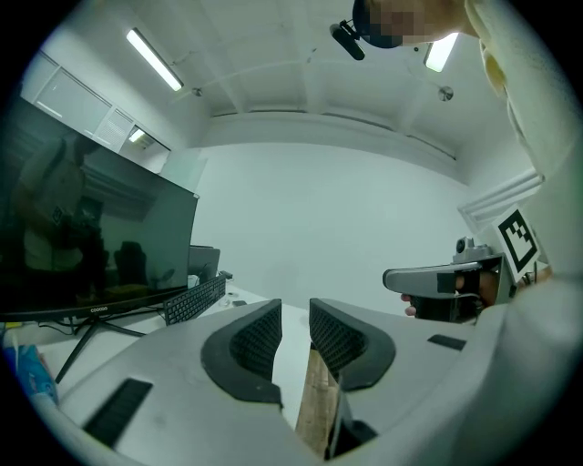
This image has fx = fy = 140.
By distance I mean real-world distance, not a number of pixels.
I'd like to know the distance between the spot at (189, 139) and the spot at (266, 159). 211.6 centimeters
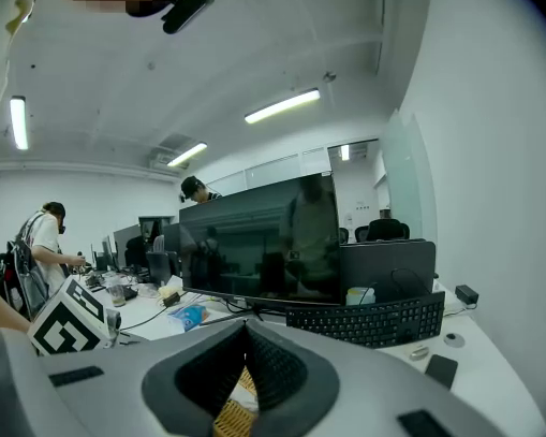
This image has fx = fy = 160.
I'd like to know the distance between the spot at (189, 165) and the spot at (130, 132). 175.8 centimeters
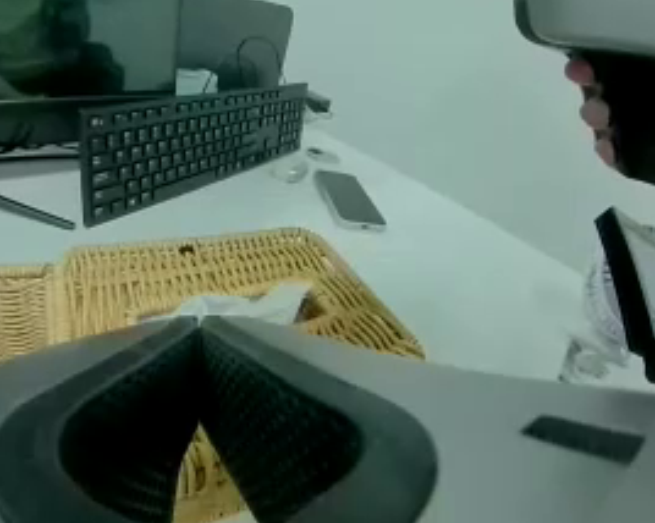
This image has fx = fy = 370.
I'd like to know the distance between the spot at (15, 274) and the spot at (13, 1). 25.4 centimeters
